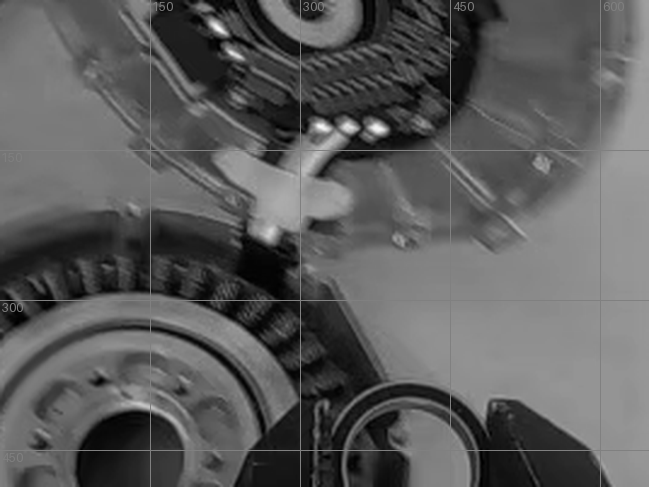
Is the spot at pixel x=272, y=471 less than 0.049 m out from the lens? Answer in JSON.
{"answer": false}
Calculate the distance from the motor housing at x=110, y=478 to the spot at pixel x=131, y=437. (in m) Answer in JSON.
{"answer_m": 0.007}
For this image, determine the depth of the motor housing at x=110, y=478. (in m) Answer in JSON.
{"answer_m": 0.140}
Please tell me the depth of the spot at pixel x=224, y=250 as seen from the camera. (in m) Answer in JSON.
{"answer_m": 0.154}
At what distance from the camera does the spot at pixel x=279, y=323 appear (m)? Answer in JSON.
{"answer_m": 0.149}
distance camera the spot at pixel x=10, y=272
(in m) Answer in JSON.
{"answer_m": 0.149}
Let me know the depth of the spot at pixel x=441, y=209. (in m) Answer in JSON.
{"answer_m": 0.134}
